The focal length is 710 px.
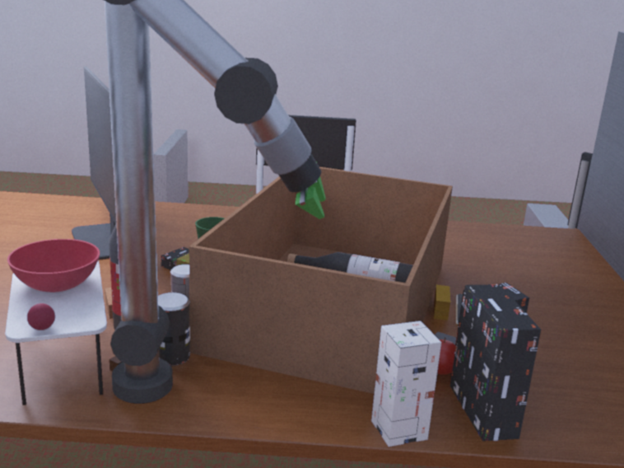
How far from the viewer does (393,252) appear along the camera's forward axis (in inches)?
70.79

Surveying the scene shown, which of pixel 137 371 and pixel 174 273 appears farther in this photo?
pixel 174 273

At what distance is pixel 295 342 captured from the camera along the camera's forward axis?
1270mm

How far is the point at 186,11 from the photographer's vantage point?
0.96m

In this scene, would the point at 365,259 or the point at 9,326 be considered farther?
the point at 365,259

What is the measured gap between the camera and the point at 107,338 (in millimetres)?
1384

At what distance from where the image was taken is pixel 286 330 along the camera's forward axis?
126.8cm

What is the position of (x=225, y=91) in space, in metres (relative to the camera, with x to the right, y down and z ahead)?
(-0.114, -0.190, 0.942)

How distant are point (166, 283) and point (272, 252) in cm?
26.2

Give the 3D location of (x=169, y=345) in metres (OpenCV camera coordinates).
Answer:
(-0.257, 0.202, 1.283)

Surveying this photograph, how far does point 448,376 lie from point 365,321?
0.23m

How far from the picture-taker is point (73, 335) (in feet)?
3.69

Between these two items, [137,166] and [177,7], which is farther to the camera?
[137,166]

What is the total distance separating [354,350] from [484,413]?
24.2cm

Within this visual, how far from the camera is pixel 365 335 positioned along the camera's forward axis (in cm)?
122.3

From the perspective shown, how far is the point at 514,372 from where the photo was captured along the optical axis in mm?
1107

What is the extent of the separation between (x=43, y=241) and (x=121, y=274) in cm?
26.8
